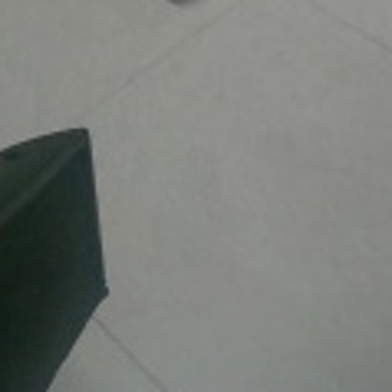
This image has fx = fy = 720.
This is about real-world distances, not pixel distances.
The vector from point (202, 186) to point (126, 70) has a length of 4 centimeters.
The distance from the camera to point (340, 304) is 14 centimeters.
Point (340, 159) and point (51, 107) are 7 centimeters apart.
